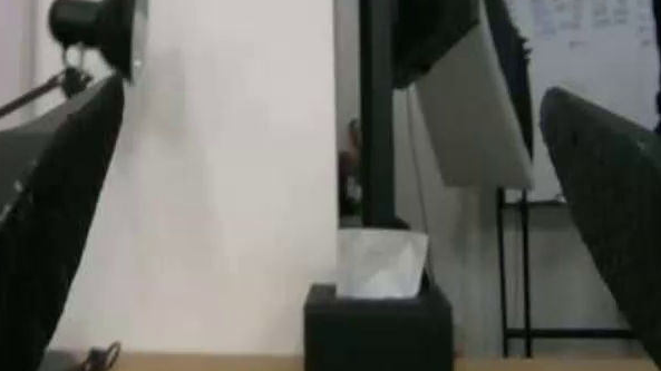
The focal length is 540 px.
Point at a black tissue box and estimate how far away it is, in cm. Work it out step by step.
Location: (369, 348)
Edges: (304, 341), (452, 343)
Size in pixels = √((452 − 304)² + (343 − 341)²) = 148 px
True size ≈ 19.3 cm
Depth = focal length × true size ÷ size in pixels = 540 × 19.3 ÷ 148 = 70.4 cm
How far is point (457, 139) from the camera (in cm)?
200.5
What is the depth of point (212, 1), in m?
0.931
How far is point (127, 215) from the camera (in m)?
0.921
